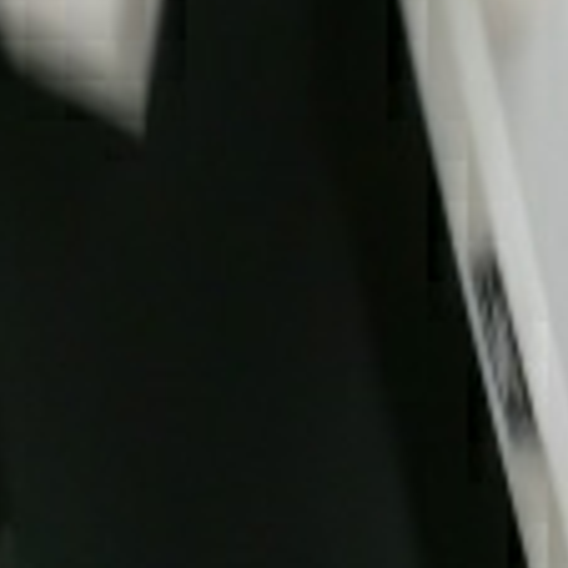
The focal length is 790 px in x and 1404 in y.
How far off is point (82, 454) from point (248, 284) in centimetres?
4.2

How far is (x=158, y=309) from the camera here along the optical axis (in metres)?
0.18

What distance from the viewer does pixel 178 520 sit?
178 millimetres

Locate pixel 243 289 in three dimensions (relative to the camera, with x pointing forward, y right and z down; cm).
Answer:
(18.1, -0.9, 0.1)

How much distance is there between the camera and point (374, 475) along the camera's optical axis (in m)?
0.18

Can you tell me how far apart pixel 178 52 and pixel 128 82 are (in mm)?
16

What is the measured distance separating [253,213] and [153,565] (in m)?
0.05

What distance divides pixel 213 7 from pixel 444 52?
0.184 feet

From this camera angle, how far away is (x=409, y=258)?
0.593 ft

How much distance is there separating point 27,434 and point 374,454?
7.7cm

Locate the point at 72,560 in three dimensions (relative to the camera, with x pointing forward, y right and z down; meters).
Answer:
(0.177, -0.046, 0.034)

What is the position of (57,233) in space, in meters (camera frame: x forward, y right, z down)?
(0.182, -0.051, -0.007)

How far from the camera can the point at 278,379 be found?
7.06 inches

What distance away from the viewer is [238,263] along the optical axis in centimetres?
18.1

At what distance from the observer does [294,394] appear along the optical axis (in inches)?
7.05

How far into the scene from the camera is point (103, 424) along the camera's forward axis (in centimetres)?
17.9

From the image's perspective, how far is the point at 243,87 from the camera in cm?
18.4
